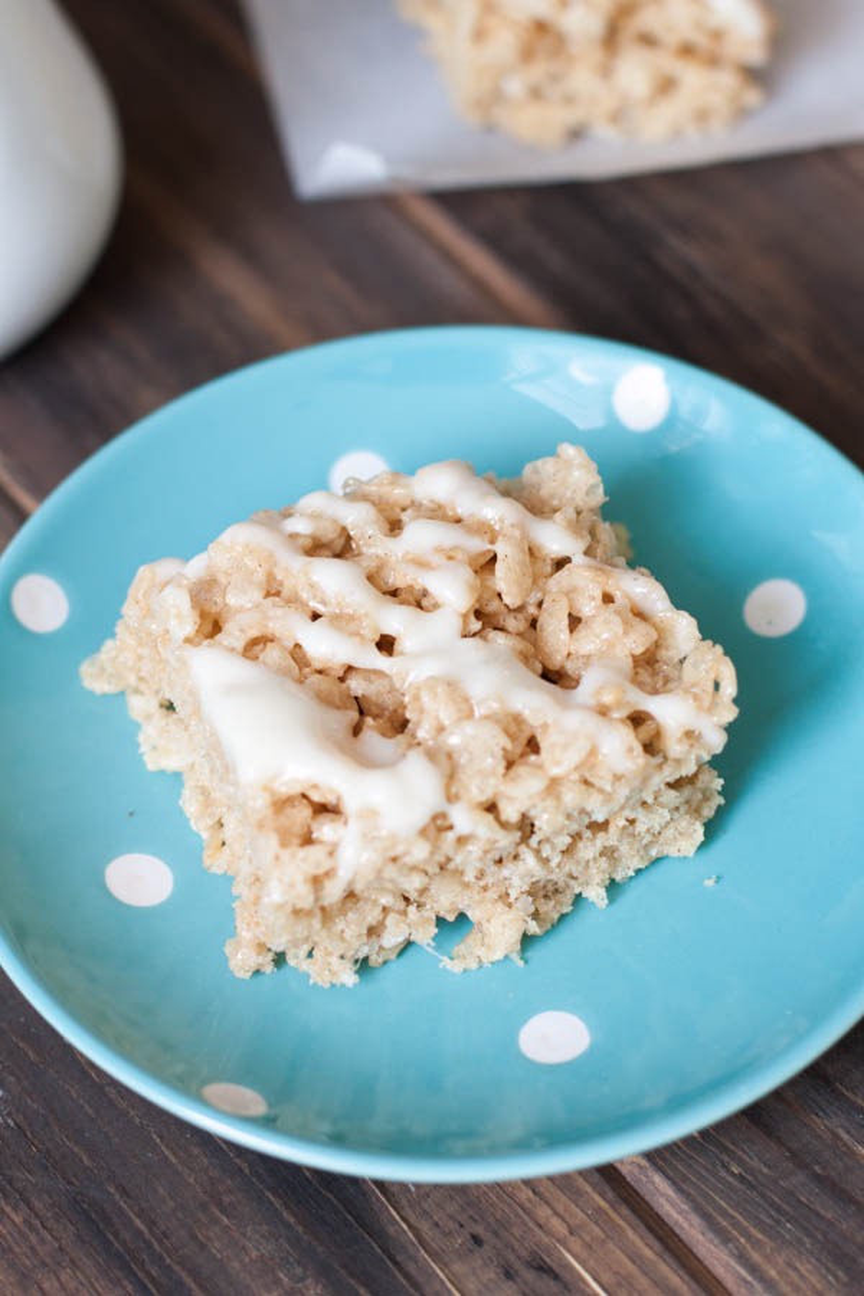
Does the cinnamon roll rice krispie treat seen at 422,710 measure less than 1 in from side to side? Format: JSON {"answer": false}
